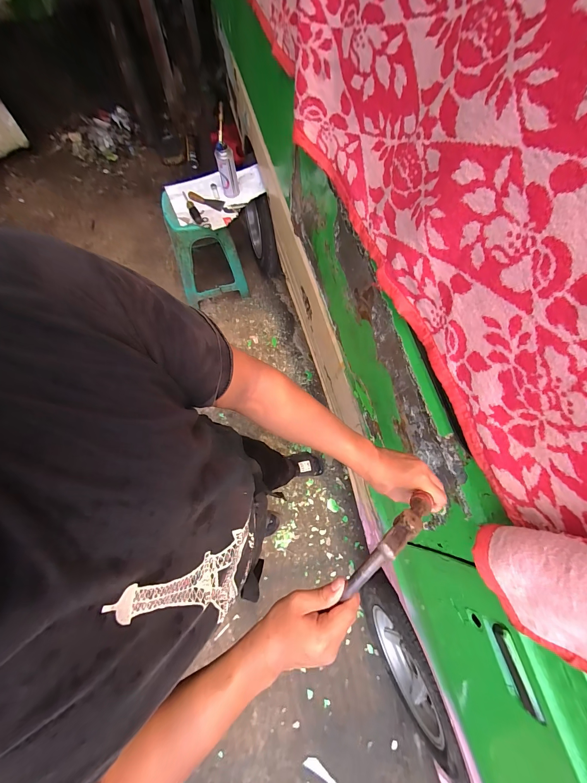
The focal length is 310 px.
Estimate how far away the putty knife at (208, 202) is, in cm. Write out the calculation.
Edge pixels: (188, 195), (224, 207)
Physical size across the view ≈ 15.9 cm
Apparent size = sqrt((224 - 188)^2 + (207 - 195)^2) = 38 px
Depth = focal length * physical size / apparent size = 310 * 15.9 / 38 = 129.7 cm
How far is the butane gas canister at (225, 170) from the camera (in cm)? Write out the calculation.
Edge pixels: (220, 141), (233, 198)
Physical size across the view ≈ 21.5 cm
Apparent size = sqrt((233 - 220)^2 + (198 - 141)^2) = 58 px
Depth = focal length * physical size / apparent size = 310 * 21.5 / 58 = 114.9 cm
